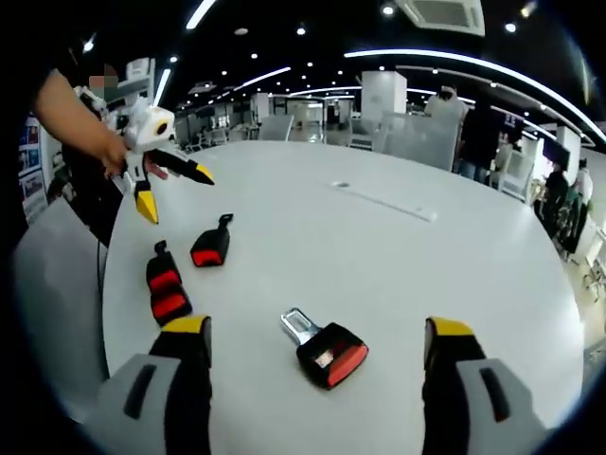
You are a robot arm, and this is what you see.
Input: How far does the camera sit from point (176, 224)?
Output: 0.383 metres.
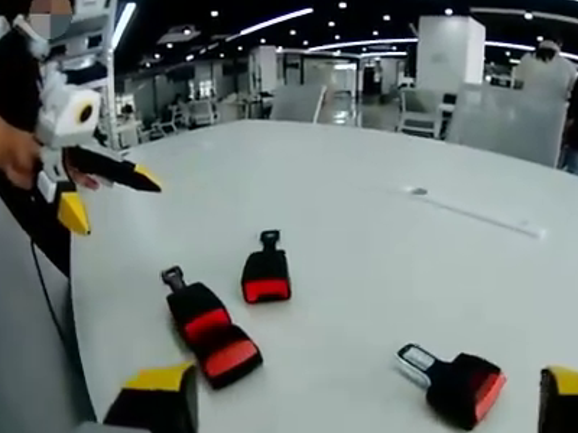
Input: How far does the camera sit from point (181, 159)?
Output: 1.037 metres.
